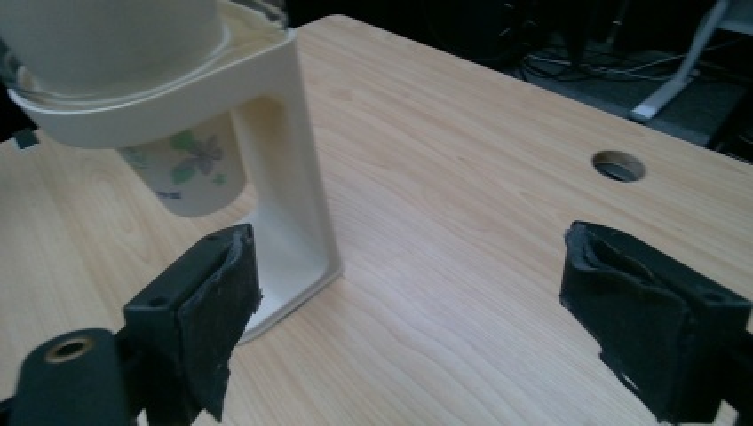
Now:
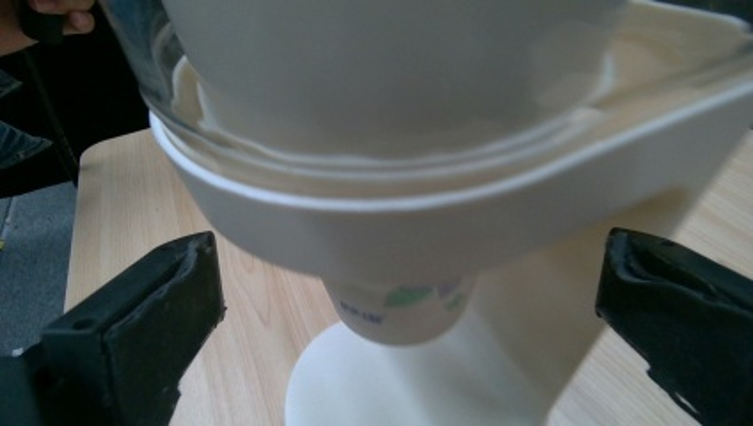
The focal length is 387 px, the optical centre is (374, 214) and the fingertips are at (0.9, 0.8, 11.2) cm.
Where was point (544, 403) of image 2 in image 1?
[322, 246]
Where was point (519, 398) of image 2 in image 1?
[306, 247]
